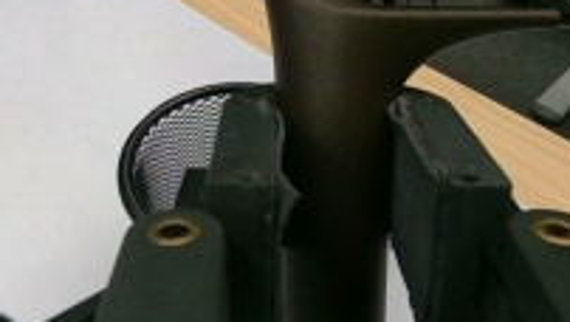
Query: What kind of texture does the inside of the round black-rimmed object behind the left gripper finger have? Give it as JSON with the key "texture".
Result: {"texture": "mesh"}
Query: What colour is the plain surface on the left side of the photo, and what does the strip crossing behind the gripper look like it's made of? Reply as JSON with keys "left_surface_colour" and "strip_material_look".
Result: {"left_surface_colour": "white", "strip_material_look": "light wood"}
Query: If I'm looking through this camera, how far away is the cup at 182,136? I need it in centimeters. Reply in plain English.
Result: It's about 25.7 centimeters away.
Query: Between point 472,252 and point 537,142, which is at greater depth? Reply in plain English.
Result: Point 537,142, I'd say.
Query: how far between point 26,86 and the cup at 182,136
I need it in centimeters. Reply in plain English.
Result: It's about 19.4 centimeters.
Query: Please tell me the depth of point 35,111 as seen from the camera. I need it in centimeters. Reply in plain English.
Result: 38.2 centimeters, roughly.
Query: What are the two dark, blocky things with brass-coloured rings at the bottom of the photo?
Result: The gripper's fingers
